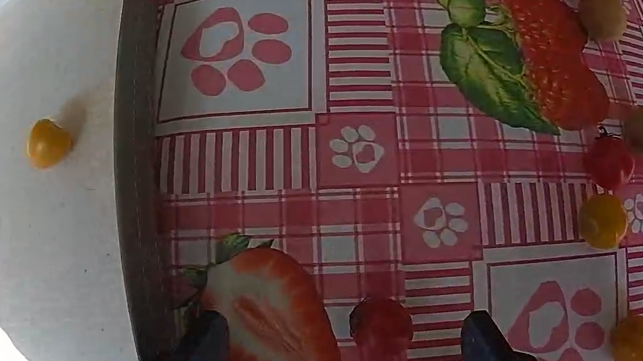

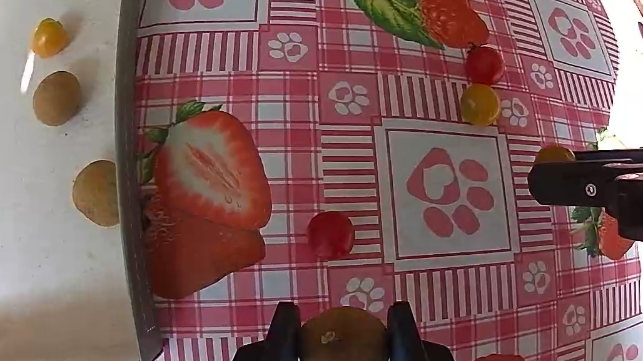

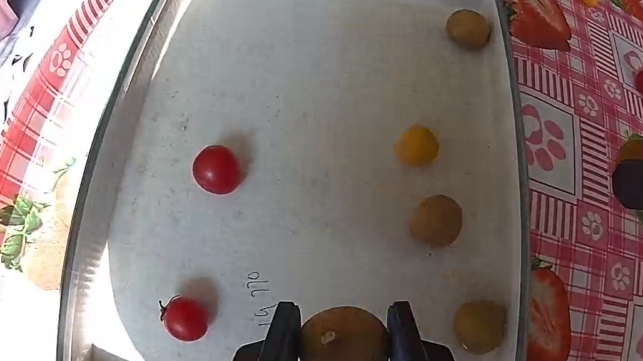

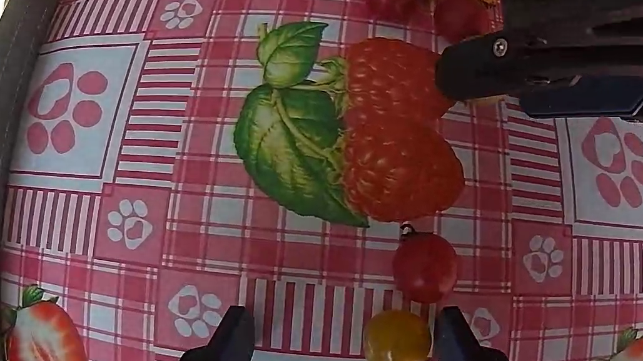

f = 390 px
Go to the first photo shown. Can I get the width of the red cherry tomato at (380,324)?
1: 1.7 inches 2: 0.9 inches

2

